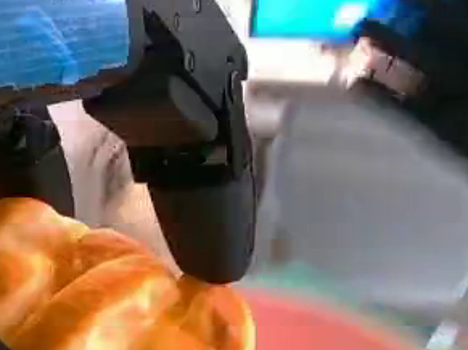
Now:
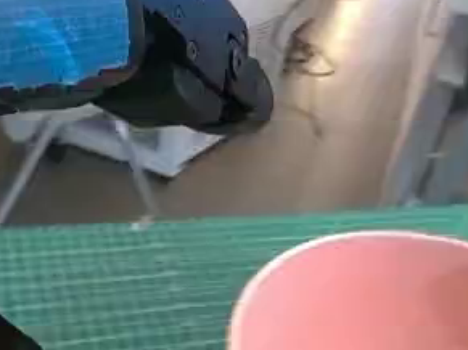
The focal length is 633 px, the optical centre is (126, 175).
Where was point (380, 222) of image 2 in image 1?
hidden
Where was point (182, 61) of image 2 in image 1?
moved
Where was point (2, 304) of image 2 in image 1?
out of view
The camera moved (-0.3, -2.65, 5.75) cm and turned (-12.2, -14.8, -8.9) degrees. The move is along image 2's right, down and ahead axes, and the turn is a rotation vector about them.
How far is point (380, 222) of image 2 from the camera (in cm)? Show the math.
In image 1: hidden, so can't triangulate
Depth by eye: about 48.2 cm
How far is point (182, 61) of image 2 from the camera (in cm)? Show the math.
In image 1: it moved, so can't triangulate
Depth by eye: about 12.2 cm
